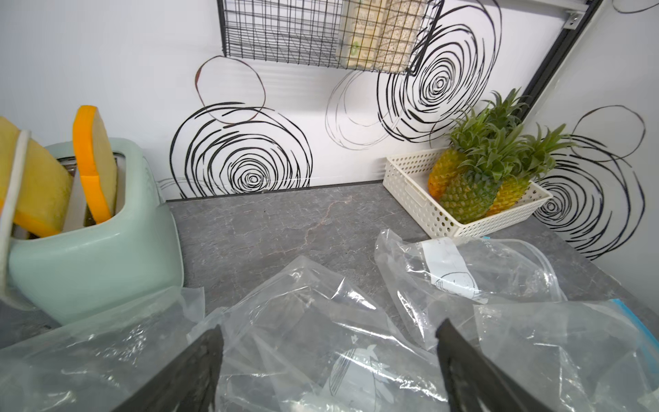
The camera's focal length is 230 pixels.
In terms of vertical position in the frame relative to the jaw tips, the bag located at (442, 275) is further up.
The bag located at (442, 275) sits 39.1 cm from the camera.
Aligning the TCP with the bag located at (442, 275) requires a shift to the right.
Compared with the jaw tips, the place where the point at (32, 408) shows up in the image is lower.
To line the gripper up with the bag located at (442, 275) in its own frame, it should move 19.6 cm right and 18.4 cm down.
